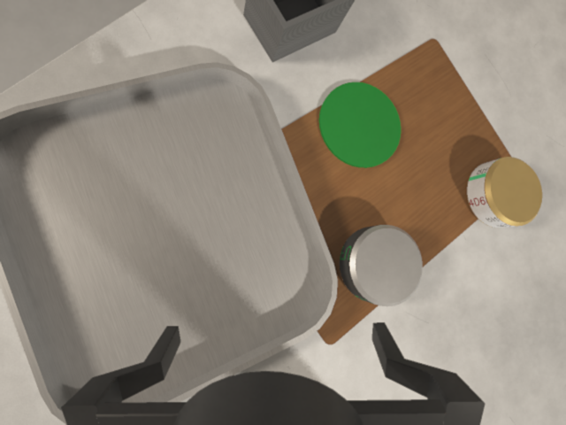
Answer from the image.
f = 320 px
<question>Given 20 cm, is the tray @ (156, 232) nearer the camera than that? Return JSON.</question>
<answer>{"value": false}</answer>
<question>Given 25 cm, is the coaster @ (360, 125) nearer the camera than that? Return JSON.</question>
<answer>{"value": false}</answer>
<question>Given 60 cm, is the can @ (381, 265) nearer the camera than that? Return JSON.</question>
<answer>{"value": true}</answer>
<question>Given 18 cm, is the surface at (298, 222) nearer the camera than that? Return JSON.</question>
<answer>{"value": false}</answer>
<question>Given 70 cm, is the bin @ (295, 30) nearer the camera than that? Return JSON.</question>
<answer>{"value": true}</answer>
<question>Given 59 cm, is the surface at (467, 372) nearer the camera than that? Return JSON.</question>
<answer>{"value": true}</answer>
